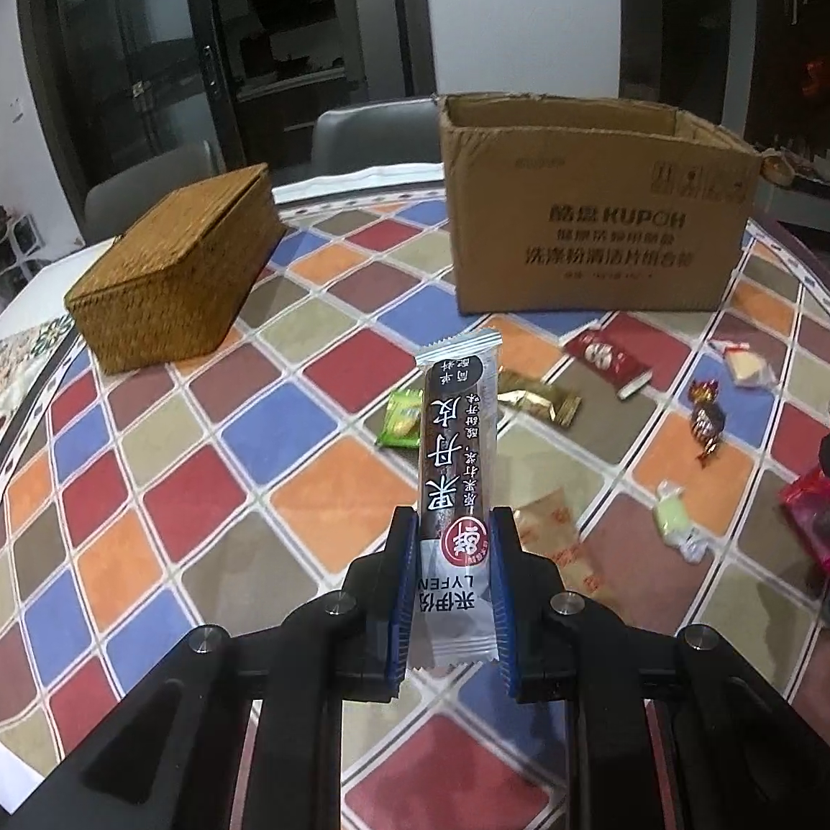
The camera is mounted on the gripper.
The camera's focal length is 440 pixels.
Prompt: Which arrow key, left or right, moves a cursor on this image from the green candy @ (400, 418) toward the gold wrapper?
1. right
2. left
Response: 1

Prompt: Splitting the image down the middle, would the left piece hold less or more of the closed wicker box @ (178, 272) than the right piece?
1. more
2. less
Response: 1

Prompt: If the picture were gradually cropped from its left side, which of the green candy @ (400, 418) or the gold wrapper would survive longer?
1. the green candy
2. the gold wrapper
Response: 2

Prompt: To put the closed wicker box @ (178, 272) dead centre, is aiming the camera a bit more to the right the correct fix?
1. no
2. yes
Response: 1

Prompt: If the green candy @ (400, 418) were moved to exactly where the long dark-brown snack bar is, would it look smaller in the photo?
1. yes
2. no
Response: 2

